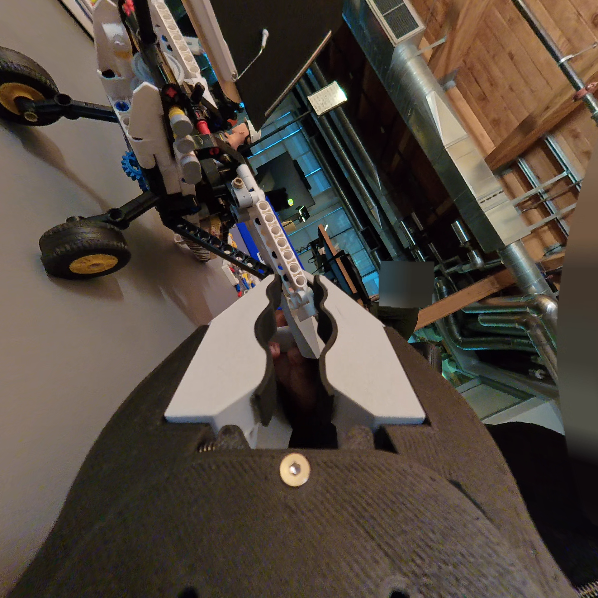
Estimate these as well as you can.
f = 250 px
**Question:** How far does the point at 487,92 lie from the point of view of this shot in cm? Roughly is fine.
**Answer:** About 273 cm

**Question:** I need to know which of the point at 57,106 and the point at 107,150 is farther from the camera.
**Answer:** The point at 107,150

**Question:** I need the depth offset of the point at 173,93 relative to the point at 54,557, please. Report lengths in cm. Roughly is fine.
**Answer:** About 7 cm

**Question:** The point at 269,16 is how far from the camera in cm? Roughly is fine.
**Answer:** About 39 cm

